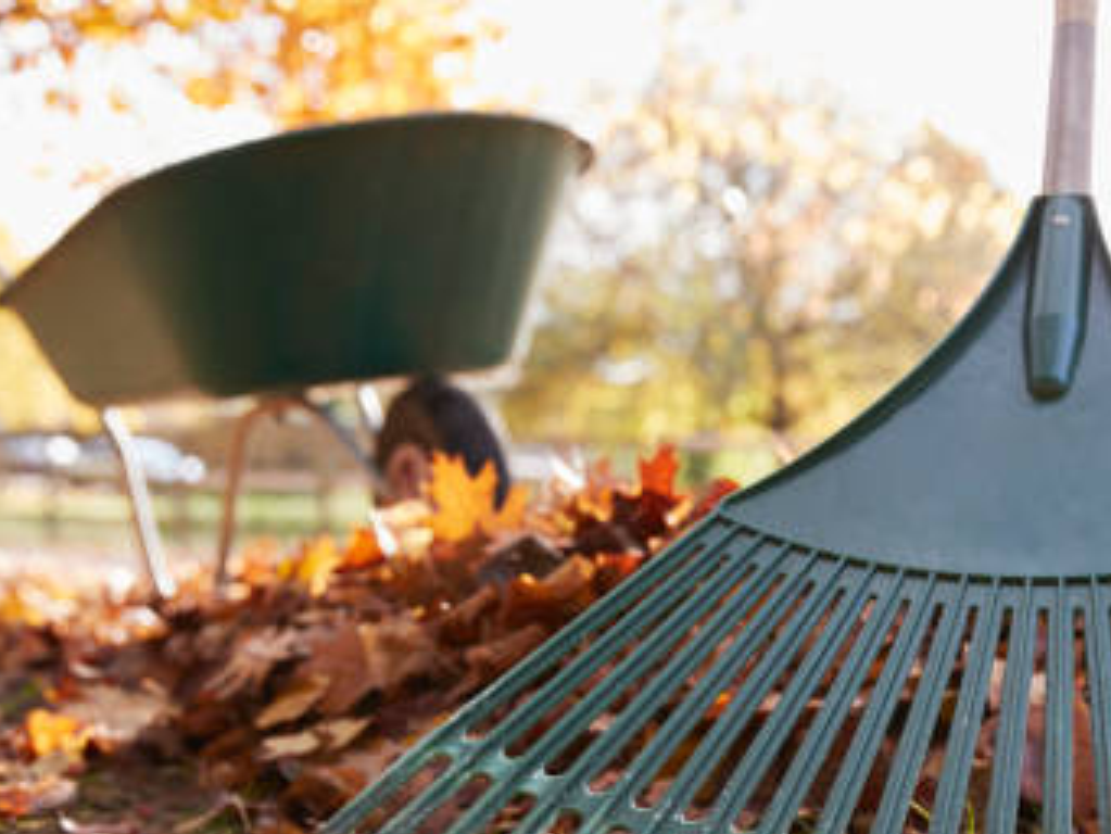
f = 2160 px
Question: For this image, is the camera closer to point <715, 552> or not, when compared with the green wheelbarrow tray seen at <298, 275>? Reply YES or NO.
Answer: YES.

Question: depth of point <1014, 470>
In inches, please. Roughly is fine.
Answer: Depth: 57 inches.

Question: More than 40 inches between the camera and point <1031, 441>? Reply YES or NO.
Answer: YES.

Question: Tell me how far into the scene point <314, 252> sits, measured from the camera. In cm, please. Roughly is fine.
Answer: Roughly 260 centimeters from the viewpoint.

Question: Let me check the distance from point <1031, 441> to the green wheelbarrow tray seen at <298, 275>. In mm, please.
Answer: approx 1442 millimeters

